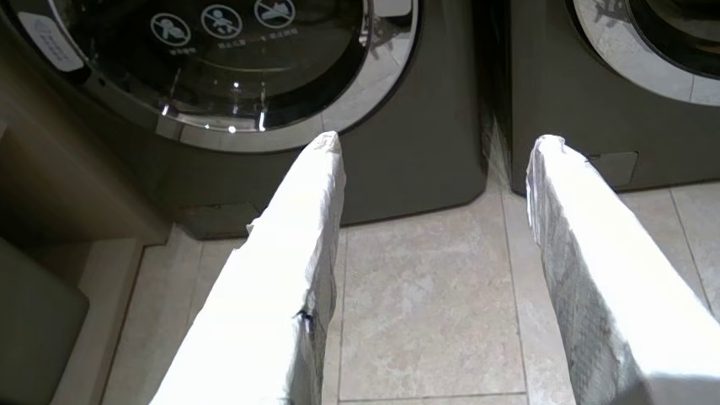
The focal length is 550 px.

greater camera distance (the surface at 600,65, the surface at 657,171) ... the surface at 657,171
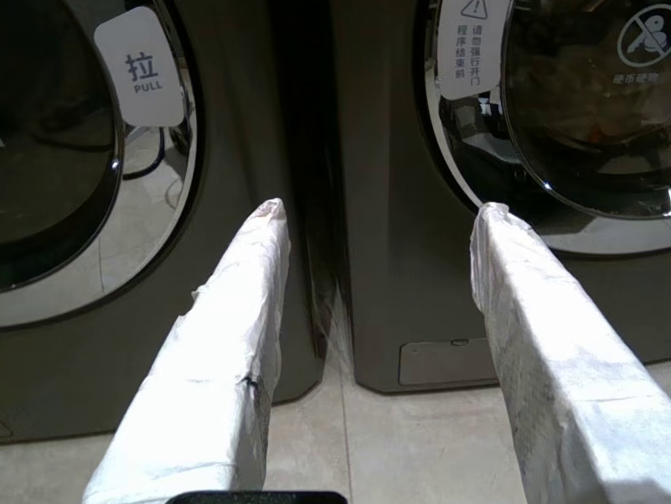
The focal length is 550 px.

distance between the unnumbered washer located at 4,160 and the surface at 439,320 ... 523 mm
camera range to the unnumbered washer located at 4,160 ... 483 mm
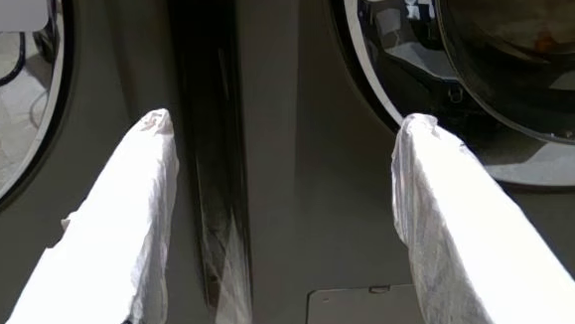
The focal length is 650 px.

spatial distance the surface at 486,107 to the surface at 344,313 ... 337 mm
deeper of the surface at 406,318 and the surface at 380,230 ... the surface at 406,318
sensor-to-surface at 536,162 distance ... 616 mm
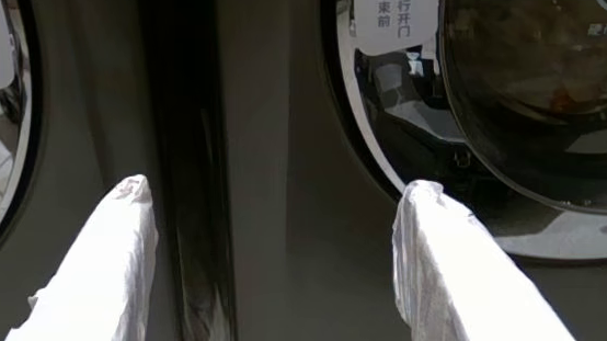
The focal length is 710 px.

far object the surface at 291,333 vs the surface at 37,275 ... the surface at 291,333
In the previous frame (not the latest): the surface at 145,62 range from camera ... 506 mm
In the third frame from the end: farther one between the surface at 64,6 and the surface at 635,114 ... the surface at 635,114
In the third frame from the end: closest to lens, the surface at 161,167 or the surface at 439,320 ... the surface at 161,167
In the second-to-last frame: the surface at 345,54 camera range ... 506 mm
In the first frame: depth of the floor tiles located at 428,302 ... 1070 mm
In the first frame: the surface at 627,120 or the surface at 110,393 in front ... the surface at 627,120
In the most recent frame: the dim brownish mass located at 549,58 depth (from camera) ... 528 mm
